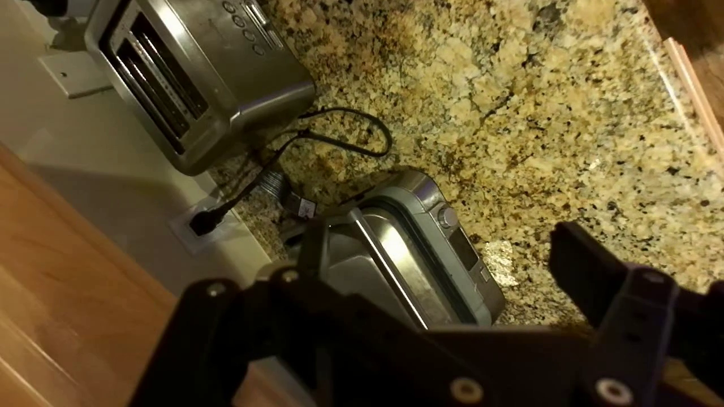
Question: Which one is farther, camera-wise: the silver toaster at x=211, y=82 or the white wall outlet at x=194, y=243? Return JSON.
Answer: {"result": "white wall outlet"}

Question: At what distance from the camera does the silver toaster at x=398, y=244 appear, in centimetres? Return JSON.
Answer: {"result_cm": 59.8}

